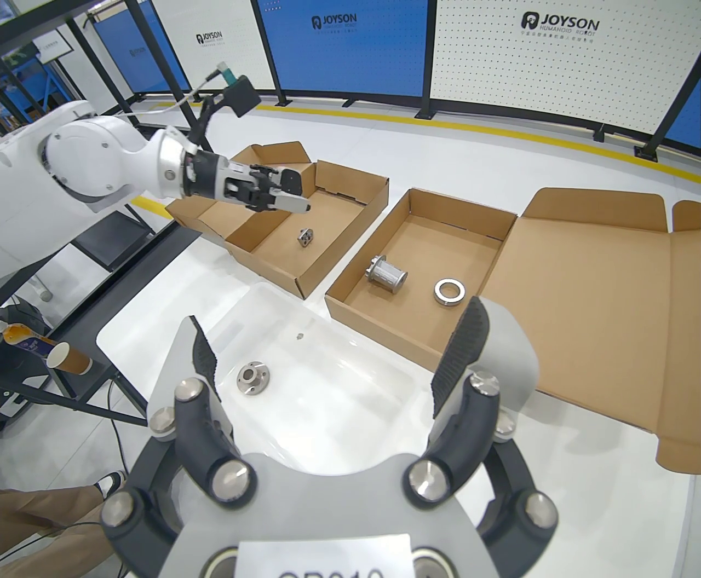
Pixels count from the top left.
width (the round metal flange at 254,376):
2.0 inches.
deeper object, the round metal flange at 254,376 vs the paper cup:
The paper cup.
